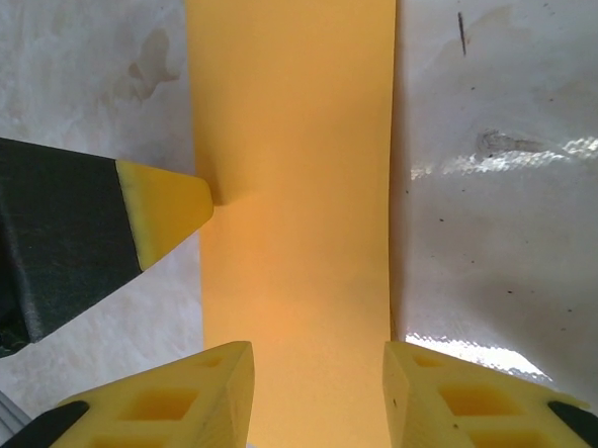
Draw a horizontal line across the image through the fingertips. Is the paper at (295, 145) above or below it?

Above

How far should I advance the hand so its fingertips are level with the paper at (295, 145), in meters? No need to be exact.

Approximately 0.06 m

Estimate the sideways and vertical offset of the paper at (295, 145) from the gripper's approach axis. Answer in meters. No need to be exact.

Left: 0.01 m, up: 0.03 m

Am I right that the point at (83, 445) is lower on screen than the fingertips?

Yes

